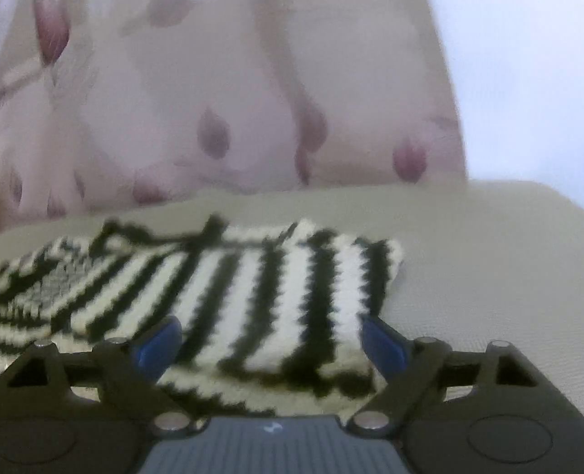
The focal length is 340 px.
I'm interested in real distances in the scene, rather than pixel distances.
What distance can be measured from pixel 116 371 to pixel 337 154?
449 mm

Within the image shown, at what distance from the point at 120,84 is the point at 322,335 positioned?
1.658 feet

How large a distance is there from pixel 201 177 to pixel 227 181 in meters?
0.045

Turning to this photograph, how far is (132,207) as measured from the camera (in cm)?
54.9

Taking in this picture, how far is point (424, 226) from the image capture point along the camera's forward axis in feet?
1.123

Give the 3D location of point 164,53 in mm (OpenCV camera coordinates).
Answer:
(-194, -287, 445)

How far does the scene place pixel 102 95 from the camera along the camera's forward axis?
0.455 metres

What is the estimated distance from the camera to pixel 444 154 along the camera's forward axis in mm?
476

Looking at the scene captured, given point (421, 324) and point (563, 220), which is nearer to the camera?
point (421, 324)

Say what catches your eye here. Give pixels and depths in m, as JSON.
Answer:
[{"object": "black-and-white striped knit", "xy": [258, 301], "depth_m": 0.216}]

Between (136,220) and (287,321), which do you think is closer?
(287,321)

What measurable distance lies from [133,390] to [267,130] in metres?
0.469

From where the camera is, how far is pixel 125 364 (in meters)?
0.073

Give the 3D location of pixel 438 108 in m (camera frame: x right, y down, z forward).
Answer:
(0.219, -0.192, 0.445)

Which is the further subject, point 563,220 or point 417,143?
point 417,143

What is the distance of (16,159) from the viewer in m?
0.532

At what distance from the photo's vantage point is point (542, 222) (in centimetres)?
31.5

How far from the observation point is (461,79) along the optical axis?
42.7 cm
